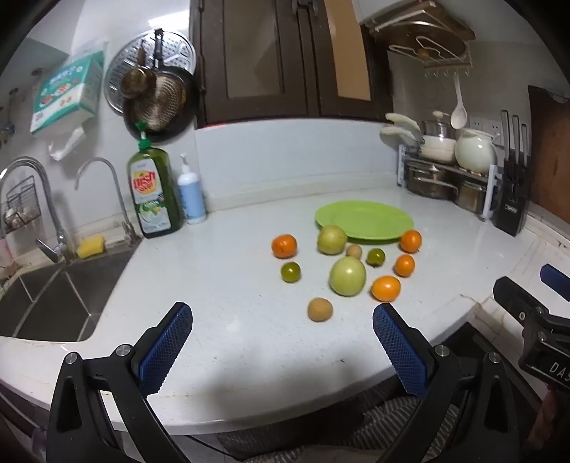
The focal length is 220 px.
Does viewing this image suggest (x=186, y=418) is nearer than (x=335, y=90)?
Yes

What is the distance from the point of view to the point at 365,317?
232 mm

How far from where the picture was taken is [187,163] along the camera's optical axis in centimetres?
49.7

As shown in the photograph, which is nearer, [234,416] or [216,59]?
[234,416]

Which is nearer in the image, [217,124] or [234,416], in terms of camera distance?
[234,416]

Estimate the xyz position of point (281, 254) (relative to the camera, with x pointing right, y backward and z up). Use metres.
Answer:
(-0.002, -0.352, -0.021)

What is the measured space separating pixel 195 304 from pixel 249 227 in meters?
0.251

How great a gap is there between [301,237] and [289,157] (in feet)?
1.055

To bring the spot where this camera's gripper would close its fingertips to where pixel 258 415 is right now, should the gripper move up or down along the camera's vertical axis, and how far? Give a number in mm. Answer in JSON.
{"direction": "down", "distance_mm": 112}

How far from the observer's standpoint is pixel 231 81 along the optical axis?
547mm

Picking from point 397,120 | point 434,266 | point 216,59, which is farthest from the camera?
point 397,120

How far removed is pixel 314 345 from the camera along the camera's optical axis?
0.676 ft

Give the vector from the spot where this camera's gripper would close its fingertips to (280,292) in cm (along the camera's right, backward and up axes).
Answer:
(-0.3, -15.7, -3.4)

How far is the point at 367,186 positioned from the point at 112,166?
2.784 ft

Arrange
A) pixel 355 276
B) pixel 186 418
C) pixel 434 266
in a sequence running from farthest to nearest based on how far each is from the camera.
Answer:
pixel 434 266, pixel 355 276, pixel 186 418

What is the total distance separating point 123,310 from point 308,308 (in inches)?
10.87

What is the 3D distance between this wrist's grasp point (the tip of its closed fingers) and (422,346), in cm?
8.5

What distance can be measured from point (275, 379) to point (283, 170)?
1.922ft

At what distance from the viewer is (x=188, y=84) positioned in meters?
0.426

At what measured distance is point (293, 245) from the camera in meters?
0.352

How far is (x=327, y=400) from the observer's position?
0.517 feet

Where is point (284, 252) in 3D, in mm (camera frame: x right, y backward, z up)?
(3, -348, -17)

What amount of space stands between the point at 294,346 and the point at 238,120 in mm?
643

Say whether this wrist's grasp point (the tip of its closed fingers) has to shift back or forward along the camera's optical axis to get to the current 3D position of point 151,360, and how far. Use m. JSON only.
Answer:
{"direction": "back", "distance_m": 0.067}

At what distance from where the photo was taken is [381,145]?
69.8 centimetres

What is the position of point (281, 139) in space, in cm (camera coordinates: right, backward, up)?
(-0.2, -60.4, 30.4)

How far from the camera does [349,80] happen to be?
0.633 metres
